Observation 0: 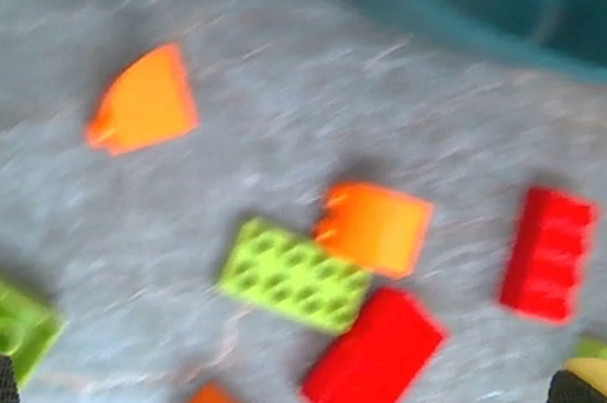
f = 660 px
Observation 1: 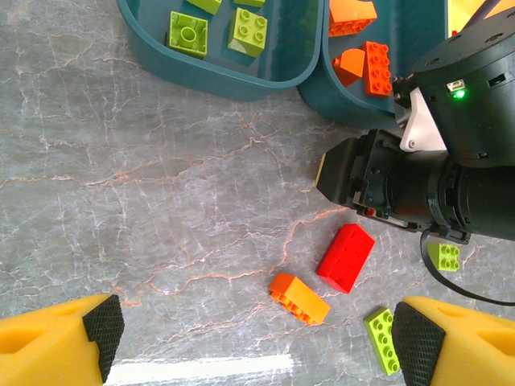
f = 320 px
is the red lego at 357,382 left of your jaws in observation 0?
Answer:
no
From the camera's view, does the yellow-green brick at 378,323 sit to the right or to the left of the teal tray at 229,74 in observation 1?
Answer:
right
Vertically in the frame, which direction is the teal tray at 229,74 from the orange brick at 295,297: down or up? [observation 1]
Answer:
up
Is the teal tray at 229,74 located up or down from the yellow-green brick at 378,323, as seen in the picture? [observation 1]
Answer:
up
